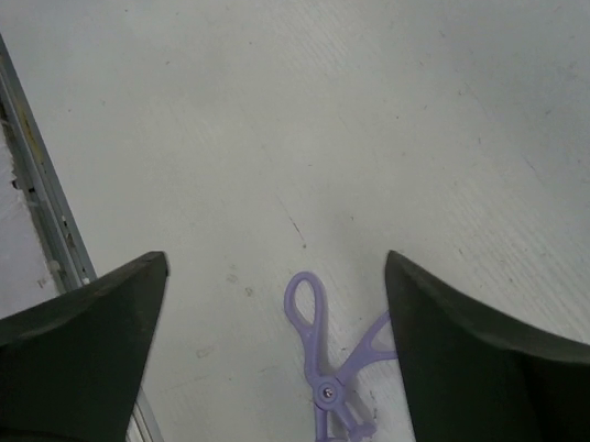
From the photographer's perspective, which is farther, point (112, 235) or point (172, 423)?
point (112, 235)

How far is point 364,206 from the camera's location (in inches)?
10.43

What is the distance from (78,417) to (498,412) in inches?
3.28

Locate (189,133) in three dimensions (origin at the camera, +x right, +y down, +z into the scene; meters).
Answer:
(-0.078, -0.065, 0.318)

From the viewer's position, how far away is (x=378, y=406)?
24.7 centimetres

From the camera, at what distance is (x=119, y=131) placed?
34.2 centimetres

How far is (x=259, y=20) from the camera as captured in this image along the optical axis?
0.310 meters

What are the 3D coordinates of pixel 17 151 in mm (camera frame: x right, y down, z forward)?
(-252, -63, 385)

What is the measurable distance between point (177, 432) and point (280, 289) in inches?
4.77

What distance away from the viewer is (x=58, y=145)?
36.4cm

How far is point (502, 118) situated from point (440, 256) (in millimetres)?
86

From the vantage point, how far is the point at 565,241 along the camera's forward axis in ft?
0.739

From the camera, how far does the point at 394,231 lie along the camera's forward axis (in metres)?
0.257

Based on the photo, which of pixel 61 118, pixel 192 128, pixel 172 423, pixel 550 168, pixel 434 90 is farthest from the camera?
pixel 61 118

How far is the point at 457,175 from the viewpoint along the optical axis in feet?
0.815

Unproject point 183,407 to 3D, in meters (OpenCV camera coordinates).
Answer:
(-0.075, 0.126, 0.290)

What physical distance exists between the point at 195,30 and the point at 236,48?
1.69 inches

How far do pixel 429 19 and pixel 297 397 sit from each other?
0.813 ft

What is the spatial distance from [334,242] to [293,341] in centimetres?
6.7

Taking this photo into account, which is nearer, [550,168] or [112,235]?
[550,168]

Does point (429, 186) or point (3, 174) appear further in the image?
point (3, 174)

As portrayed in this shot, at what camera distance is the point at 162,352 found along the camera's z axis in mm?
301

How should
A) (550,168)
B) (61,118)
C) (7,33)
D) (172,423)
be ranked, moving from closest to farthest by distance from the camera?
(550,168), (172,423), (61,118), (7,33)
